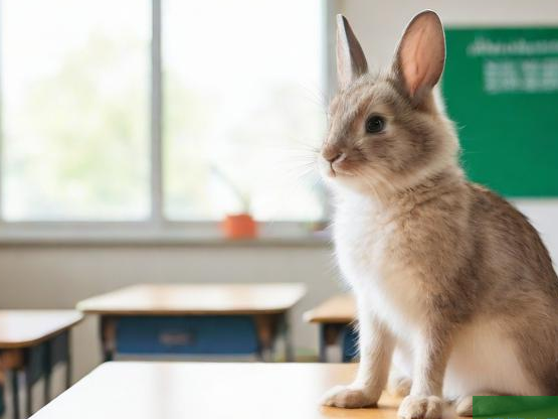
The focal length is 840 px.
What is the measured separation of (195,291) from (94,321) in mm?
1284

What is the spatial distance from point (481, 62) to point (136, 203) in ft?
6.98

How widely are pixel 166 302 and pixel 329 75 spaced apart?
2020mm

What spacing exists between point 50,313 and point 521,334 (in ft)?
7.22

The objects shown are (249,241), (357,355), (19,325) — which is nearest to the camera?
(357,355)

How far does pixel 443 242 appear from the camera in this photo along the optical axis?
3.80ft

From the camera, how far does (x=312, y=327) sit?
15.3 ft

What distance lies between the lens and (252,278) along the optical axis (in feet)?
15.4

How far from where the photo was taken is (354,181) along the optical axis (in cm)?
116

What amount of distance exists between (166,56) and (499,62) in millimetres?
1886

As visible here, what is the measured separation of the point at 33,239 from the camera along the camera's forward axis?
15.5ft

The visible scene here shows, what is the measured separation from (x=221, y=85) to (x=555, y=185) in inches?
77.7

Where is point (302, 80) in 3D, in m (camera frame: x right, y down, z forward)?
(0.13, -0.73, 4.75)

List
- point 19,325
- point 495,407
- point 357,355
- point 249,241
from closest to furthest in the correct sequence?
point 495,407 → point 357,355 → point 19,325 → point 249,241

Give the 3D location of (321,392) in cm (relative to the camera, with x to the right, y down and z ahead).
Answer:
(7, 29, 135)

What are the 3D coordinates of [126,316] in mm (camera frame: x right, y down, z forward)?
(-560, 392, 3088)

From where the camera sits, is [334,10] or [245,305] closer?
[245,305]

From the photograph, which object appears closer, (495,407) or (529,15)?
(495,407)

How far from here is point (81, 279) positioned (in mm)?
4719

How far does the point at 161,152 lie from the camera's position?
4790mm

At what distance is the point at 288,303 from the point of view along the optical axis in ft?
10.4

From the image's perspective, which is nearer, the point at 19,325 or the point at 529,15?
the point at 19,325

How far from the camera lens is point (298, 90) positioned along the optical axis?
4.83 m
